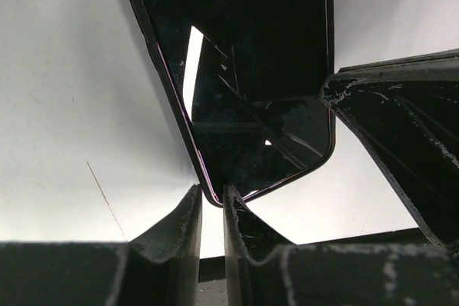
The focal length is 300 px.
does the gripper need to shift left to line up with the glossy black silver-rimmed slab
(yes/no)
no
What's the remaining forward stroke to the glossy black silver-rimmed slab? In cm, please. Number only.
2.3
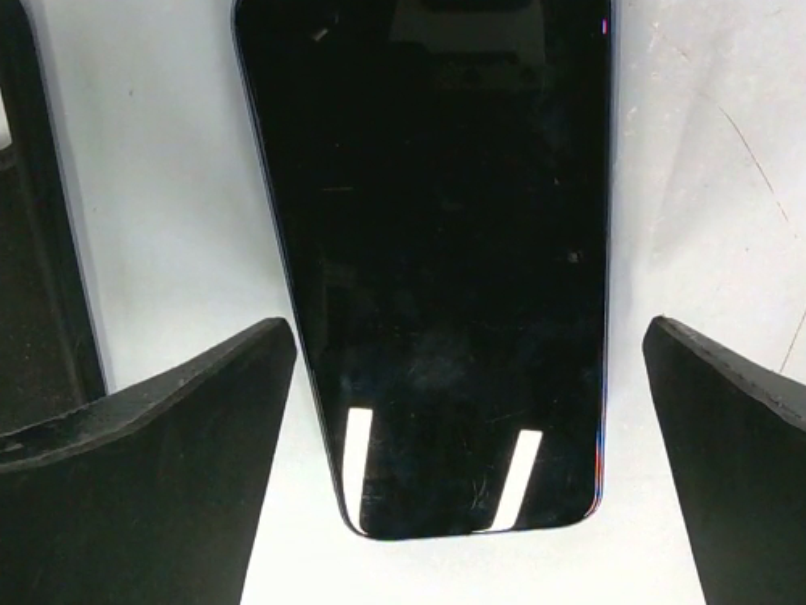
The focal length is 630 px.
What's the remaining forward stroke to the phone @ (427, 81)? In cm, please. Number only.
2.4
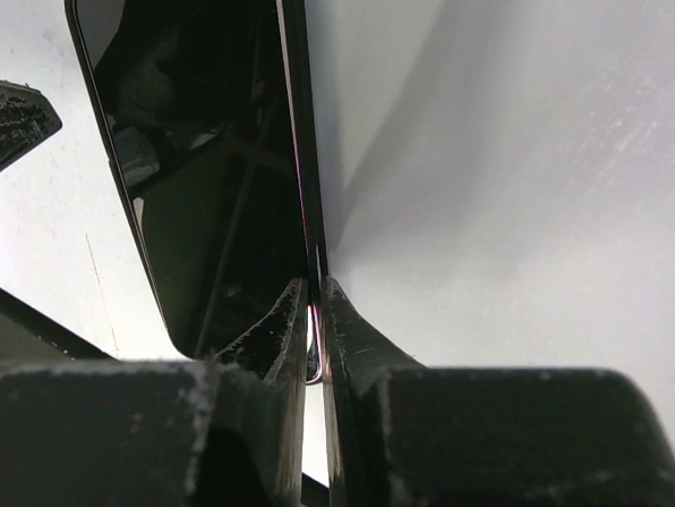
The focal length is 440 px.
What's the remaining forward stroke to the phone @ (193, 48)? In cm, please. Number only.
4.2
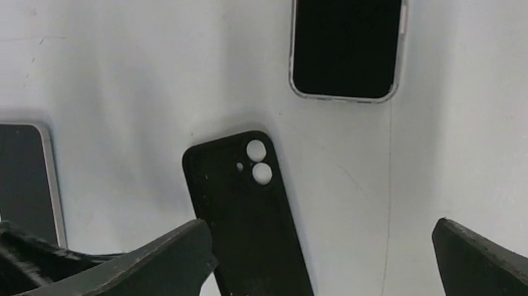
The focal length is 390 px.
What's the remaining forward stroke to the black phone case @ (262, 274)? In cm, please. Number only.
6.0
